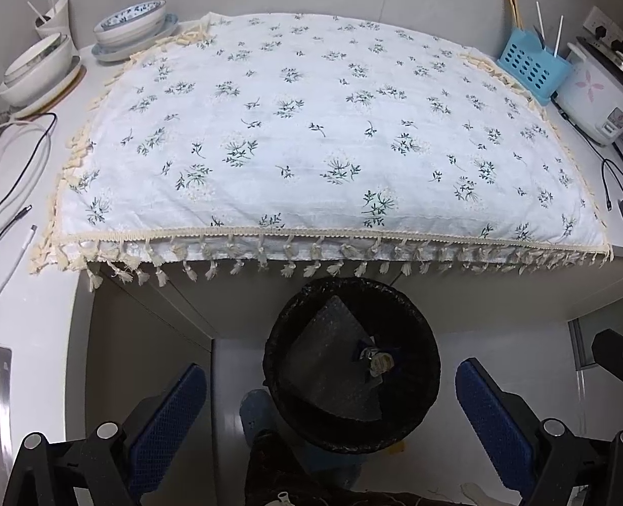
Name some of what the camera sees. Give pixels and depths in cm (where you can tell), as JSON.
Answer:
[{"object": "grey bubble-wrap sheet", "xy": [327, 348], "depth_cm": 51.8}, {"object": "white counter", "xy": [29, 303]}, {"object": "round black trash bin", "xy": [276, 353], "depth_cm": 45.2}, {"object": "floral cloth", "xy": [322, 151], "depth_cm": 34.8}, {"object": "small crumpled wrapper", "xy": [380, 361], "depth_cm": 55.1}]

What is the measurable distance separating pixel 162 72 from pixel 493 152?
21.28 inches

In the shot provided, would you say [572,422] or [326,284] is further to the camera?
[572,422]

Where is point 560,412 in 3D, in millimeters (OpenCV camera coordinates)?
(1191, 737, 986)

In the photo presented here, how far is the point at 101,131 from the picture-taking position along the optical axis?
0.35 m

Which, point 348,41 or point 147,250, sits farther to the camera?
point 348,41

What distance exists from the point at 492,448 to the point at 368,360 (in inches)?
20.13

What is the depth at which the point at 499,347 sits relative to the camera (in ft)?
3.66

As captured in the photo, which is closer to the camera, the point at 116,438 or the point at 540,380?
the point at 116,438

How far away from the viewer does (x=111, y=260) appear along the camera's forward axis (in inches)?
11.16

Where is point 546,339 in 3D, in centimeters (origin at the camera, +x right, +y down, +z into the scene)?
(113.6, 39.4, 114.6)

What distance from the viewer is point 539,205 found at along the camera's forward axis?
1.162 feet

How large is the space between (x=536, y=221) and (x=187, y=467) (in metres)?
0.86

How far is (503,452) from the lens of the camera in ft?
0.20

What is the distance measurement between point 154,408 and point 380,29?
74.8cm

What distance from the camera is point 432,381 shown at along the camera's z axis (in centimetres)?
45.7

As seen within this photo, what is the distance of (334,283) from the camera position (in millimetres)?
494

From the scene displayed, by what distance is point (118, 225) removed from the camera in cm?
28.7
